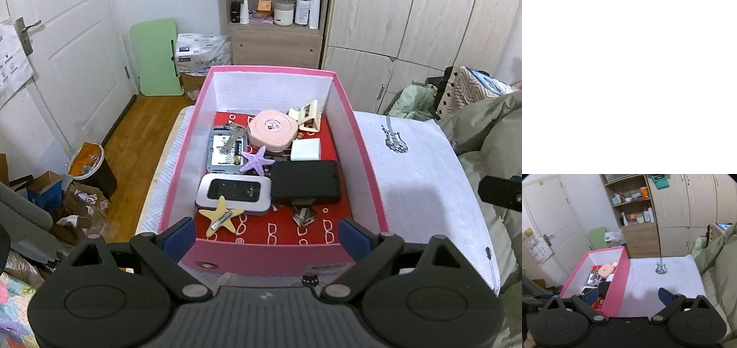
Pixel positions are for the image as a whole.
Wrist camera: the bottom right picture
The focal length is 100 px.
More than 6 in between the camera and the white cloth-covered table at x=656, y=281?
yes
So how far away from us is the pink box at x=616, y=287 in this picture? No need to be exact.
0.31 m
